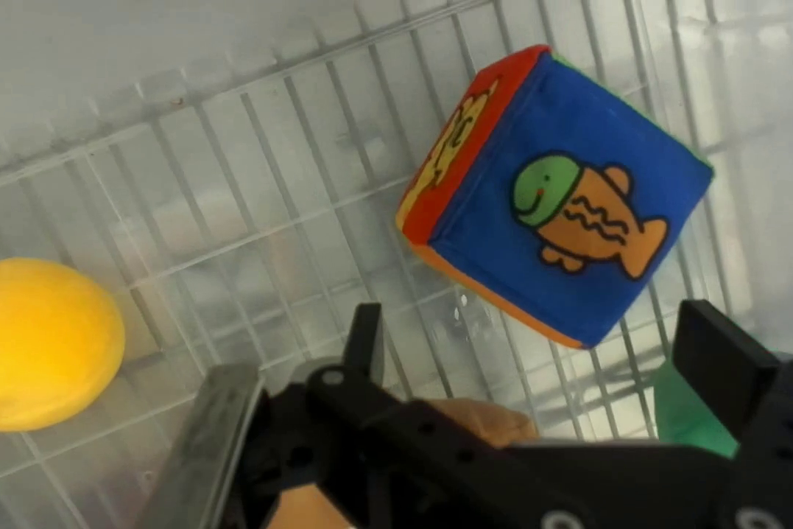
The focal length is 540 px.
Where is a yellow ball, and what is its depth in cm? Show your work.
Location: (43, 326)
Endpoints: (44, 261), (44, 426)
Size in pixels = 426 - 261 = 165 px
Physical size ≈ 6.2 cm
Depth = focal length · physical size / size in pixels = 540 · 6.2 / 165 = 20.3 cm
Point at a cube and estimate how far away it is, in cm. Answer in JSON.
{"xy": [557, 188], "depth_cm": 16.8}
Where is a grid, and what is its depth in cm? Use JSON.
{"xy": [210, 194], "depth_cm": 24.1}
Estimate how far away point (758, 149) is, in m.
0.274
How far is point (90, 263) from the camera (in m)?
0.240
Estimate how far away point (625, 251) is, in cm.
17.3
